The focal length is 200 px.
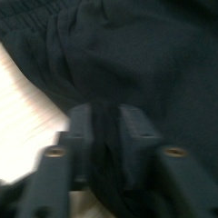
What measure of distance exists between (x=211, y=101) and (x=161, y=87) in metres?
0.035

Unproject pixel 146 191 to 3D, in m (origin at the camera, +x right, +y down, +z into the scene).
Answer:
(0.014, 0.031, 0.077)

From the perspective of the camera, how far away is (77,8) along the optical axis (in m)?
0.174

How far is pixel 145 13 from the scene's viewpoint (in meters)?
0.184

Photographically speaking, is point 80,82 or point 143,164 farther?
point 80,82

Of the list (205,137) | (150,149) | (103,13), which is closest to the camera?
(150,149)

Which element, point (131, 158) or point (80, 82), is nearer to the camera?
point (131, 158)

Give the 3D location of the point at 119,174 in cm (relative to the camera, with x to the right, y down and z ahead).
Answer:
(0.4, 2.9, 8.8)

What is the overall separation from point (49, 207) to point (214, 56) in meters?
0.177

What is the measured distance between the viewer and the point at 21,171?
0.104 m

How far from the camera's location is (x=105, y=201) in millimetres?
88

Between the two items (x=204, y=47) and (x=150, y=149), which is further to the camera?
(x=204, y=47)

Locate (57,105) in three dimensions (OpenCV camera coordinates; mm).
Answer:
(-33, -2, 122)

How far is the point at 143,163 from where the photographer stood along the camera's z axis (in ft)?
0.244

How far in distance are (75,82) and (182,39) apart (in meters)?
0.101

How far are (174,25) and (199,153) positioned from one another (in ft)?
0.385

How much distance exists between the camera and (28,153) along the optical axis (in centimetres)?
11.4

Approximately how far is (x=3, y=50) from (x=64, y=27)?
5.2cm

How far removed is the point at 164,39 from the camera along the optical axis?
172 millimetres

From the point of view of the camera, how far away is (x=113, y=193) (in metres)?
0.087

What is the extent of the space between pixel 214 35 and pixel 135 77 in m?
0.101

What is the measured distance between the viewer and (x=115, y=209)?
8.6 centimetres

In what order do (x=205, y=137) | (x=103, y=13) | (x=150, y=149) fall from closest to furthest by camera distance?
1. (x=150, y=149)
2. (x=205, y=137)
3. (x=103, y=13)
